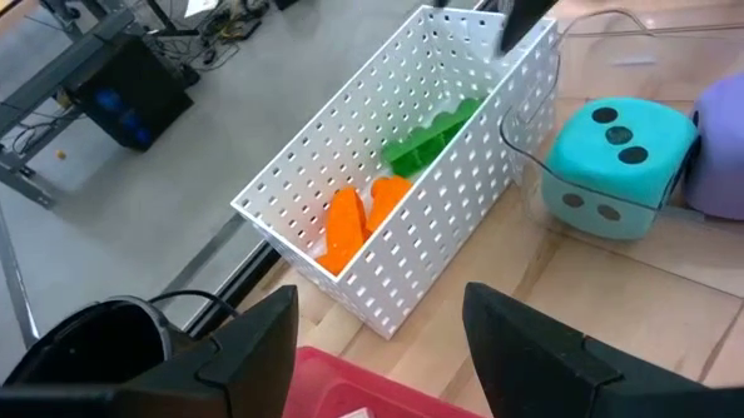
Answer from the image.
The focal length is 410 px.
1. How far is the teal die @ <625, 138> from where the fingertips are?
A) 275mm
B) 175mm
A
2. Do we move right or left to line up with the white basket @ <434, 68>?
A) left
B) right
B
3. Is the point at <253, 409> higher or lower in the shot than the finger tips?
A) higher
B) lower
B
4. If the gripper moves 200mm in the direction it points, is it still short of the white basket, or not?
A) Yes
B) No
A
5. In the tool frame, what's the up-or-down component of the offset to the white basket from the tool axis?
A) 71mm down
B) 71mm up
B
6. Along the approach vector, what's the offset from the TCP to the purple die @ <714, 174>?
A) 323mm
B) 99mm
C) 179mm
C
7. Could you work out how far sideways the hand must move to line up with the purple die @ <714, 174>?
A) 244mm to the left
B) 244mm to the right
B
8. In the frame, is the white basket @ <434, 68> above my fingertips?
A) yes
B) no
A
